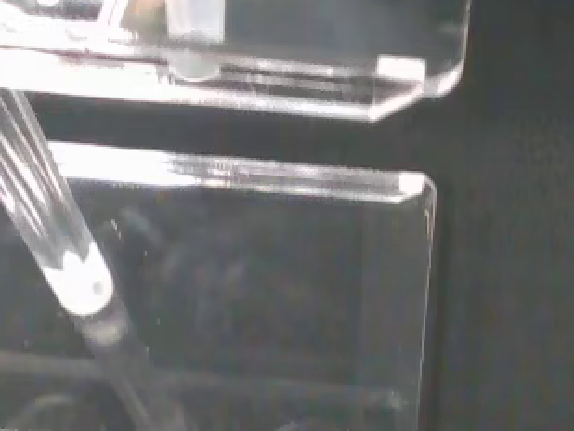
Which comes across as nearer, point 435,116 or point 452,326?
point 452,326

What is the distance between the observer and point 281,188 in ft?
1.150

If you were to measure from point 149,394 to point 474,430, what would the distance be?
92 mm

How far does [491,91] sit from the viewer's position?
0.364 metres

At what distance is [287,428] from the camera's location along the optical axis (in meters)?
0.316

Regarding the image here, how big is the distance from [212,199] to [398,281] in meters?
0.063

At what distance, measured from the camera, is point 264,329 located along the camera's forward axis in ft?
1.080

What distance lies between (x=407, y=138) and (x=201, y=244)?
0.242ft

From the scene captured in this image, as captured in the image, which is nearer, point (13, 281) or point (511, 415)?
point (511, 415)

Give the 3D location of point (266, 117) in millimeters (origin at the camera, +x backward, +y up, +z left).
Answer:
(-365, 32, 7)

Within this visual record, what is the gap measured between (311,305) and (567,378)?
76mm

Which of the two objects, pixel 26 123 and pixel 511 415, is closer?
pixel 26 123

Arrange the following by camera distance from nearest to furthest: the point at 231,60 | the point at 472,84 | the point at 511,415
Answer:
the point at 231,60
the point at 511,415
the point at 472,84

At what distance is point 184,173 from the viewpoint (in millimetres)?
355

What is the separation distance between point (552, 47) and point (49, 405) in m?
0.195

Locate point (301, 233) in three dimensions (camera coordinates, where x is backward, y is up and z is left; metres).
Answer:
(-0.343, -0.005, -0.004)

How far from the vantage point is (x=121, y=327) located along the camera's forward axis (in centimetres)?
33.3

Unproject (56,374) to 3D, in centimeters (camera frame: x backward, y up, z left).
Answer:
(-32.8, -4.5, 6.5)

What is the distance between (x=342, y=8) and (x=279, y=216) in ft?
0.611

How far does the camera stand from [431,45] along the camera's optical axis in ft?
0.520

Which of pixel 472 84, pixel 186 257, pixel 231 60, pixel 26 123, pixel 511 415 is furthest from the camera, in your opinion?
pixel 472 84

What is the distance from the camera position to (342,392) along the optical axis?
319mm

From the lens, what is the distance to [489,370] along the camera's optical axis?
32.1 cm
